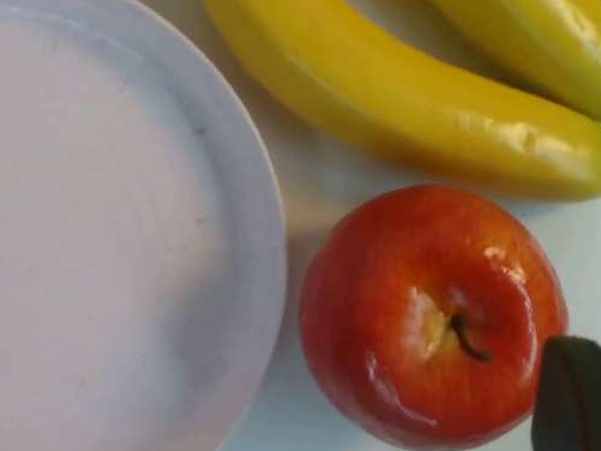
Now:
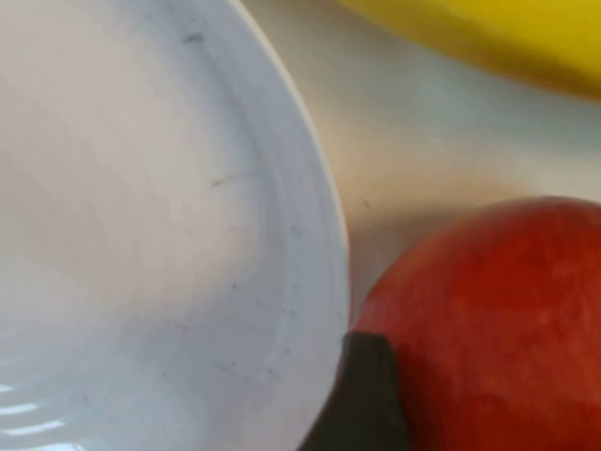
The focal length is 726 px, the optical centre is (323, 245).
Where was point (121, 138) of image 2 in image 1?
[144, 188]
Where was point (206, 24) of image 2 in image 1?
[210, 122]
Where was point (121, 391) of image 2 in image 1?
[108, 375]
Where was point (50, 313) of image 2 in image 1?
[69, 309]
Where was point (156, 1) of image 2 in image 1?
[181, 109]
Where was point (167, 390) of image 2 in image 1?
[142, 375]
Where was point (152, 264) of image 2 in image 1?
[149, 275]
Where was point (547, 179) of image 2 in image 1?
hidden
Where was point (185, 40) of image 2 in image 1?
[194, 132]
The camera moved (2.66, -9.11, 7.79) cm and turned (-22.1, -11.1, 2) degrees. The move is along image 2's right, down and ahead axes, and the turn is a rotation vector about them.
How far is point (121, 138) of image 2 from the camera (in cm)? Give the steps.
In image 1: (144, 188)
Lens distortion: small
Corrected for the turn = (144, 188) rotated by (22.1, 11.1, -2) degrees = (271, -108)
Shift in y = -108 - 138 = -246 px
Pixels from centre = -108 - 245 = -353 px
Depth = (focal length × move down - pixels from centre × move ahead) / shift = (726 × (-9.11) - (-353) × 7.79) / (-246) = (-6613.86 - (-2749.87)) / (-246) = -3863.99 / (-246) = 15.7 cm
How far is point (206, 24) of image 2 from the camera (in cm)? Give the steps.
In image 1: (210, 122)
Lens distortion: small
Corrected for the turn = (210, 122) rotated by (22.1, 11.1, -2) degrees = (337, -198)
Shift in y = -198 - 24 = -222 px
Pixels from centre = -198 - 245 = -443 px
Depth = (focal length × move down - pixels from centre × move ahead) / shift = (726 × (-9.11) - (-443) × 7.79) / (-222) = (-6613.86 - (-3450.97)) / (-222) = -3162.89 / (-222) = 14.2 cm
